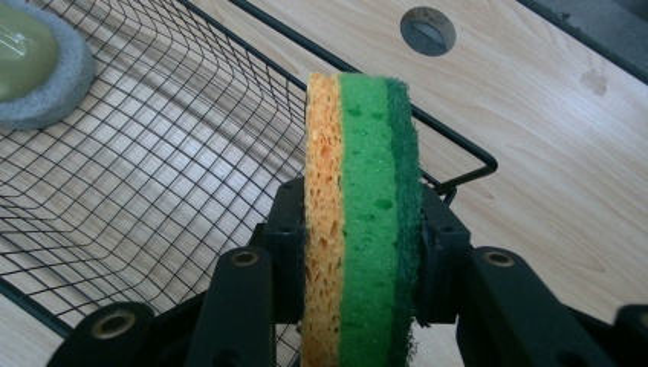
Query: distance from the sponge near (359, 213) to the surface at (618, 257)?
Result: approximately 28.2 cm
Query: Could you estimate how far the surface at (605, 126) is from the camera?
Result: approximately 28.0 cm
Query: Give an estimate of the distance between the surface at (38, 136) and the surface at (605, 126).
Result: approximately 43.2 cm
